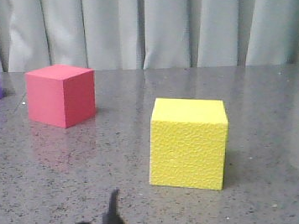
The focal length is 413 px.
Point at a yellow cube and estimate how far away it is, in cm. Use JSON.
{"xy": [189, 142], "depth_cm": 33.2}
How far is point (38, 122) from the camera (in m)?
0.513
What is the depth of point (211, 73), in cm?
72.3
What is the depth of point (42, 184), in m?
0.362
